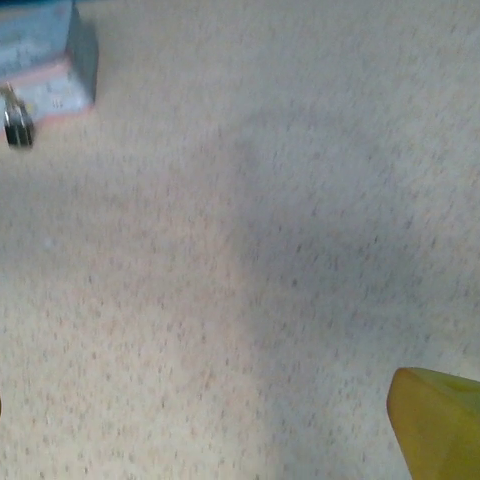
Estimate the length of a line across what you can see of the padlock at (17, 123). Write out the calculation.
Physical span ≈ 7.3 cm
Edge pixels: (10, 85), (23, 148)
Span in the image = √((23 − 10)² + (148 − 85)²) = 64 px
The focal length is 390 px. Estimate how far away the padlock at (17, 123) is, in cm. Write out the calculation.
Depth = focal length × physical span ÷ span in the image = 390 × 7.3 ÷ 64 = 44.5 cm
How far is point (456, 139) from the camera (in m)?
0.34
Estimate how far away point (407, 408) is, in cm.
8.7
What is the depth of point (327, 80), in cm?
40.8
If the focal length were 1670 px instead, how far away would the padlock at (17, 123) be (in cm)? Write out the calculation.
Depth = focal length × physical span ÷ span in the image = 1670 × 7.3 ÷ 64 = 190.5 cm
